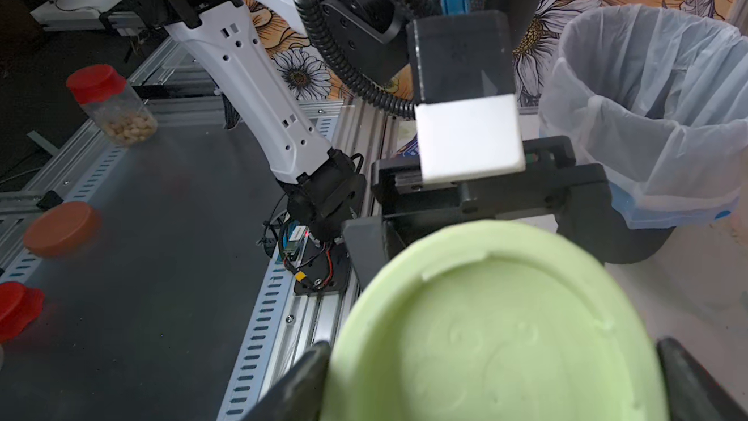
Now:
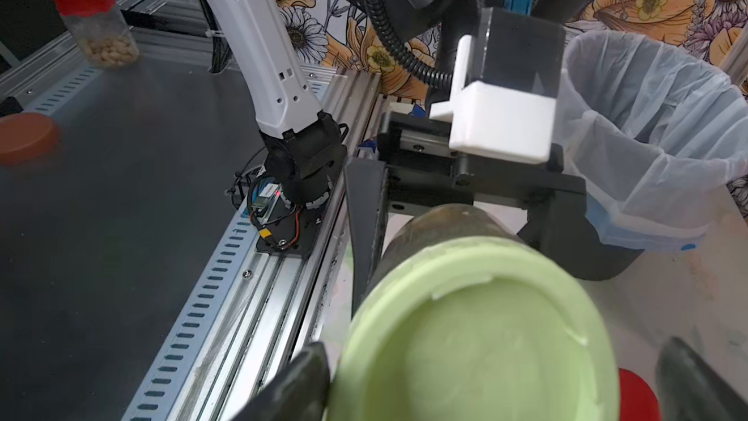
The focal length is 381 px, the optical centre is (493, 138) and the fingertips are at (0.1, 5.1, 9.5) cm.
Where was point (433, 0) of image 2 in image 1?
[398, 30]
